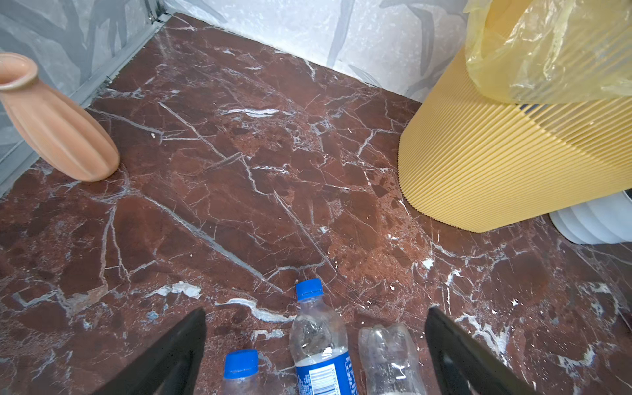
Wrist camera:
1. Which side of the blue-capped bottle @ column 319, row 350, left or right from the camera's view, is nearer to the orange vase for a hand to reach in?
left
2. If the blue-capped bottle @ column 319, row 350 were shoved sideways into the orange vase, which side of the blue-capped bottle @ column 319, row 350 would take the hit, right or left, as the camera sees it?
left
